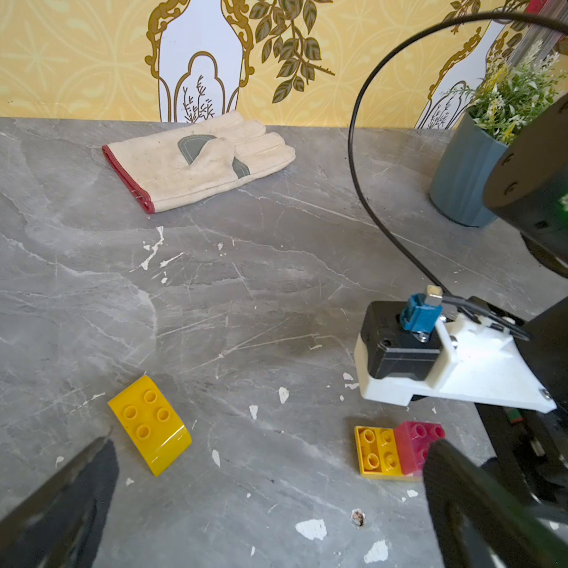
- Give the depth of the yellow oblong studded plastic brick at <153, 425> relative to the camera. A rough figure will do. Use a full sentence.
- From the viewpoint of this photo, the yellow oblong studded plastic brick at <153, 425> is 0.23 metres away.
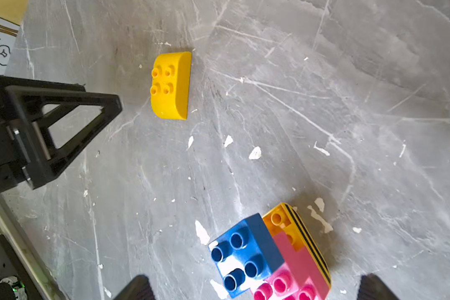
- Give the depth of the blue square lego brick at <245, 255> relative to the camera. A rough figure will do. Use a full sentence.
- From the viewpoint of this photo, the blue square lego brick at <245, 255> is 0.16 metres away.
